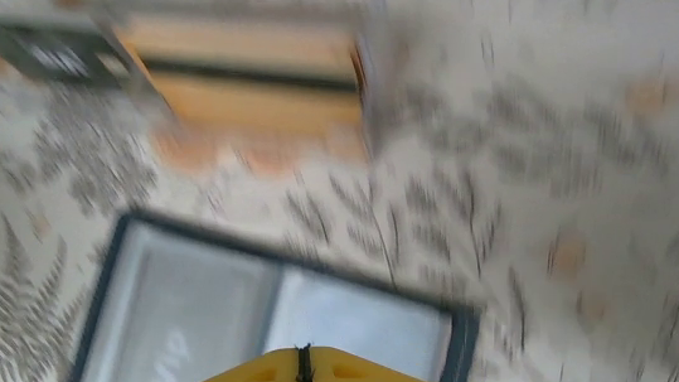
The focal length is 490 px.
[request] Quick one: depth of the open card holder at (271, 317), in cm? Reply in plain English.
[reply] The depth of the open card holder at (271, 317) is 19.0 cm.
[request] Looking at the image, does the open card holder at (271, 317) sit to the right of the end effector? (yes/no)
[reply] no
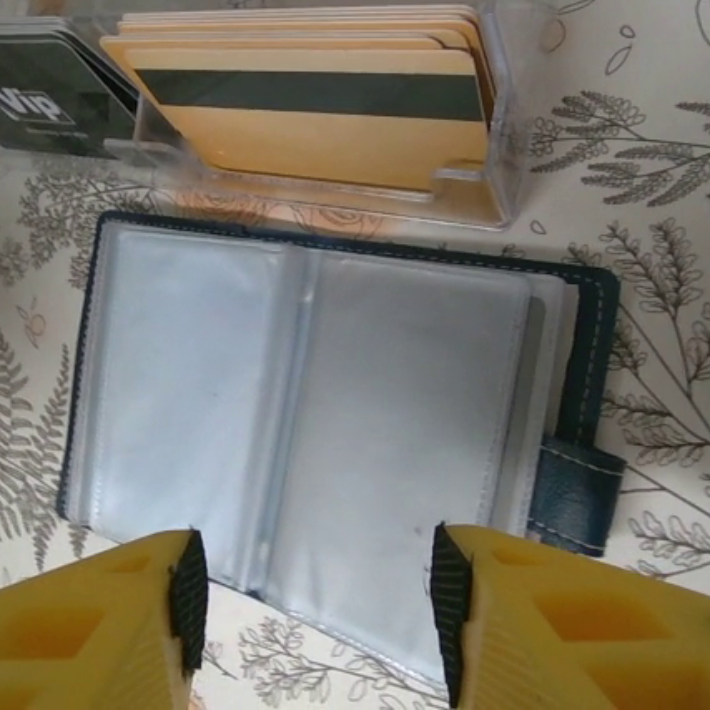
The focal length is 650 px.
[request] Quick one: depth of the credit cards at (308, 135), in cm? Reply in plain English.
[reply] The depth of the credit cards at (308, 135) is 15.5 cm.
